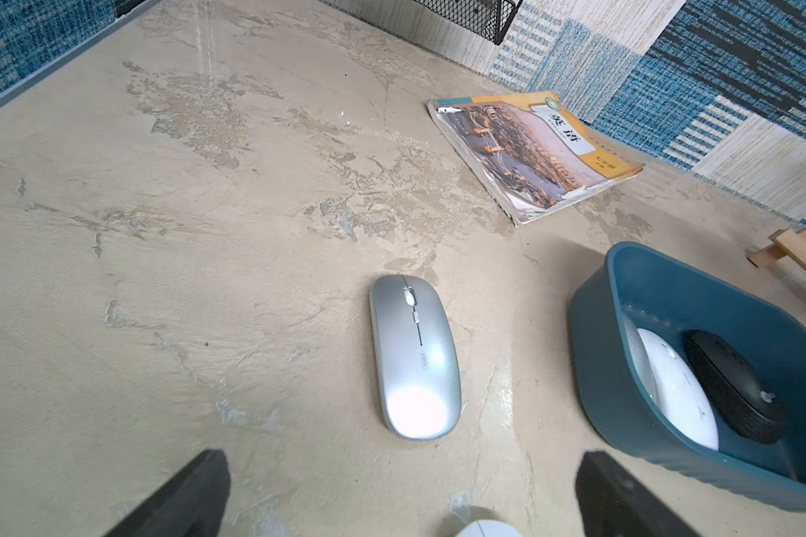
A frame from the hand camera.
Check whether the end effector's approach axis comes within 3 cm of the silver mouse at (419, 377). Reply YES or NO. NO
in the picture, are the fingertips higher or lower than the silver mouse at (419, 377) In the picture, the fingertips appear lower than the silver mouse at (419, 377).
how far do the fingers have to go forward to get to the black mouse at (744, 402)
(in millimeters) About 165 mm, forward only.
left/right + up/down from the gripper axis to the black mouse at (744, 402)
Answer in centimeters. The sideways and vertical offset from the gripper's axis to the black mouse at (744, 402) is 28.6 cm to the right and 15.5 cm down.
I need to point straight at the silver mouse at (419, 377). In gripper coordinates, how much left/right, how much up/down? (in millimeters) Move the gripper 7 mm to the right and 78 mm down.
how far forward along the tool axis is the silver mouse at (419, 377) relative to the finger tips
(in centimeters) Close to 11.2 cm.
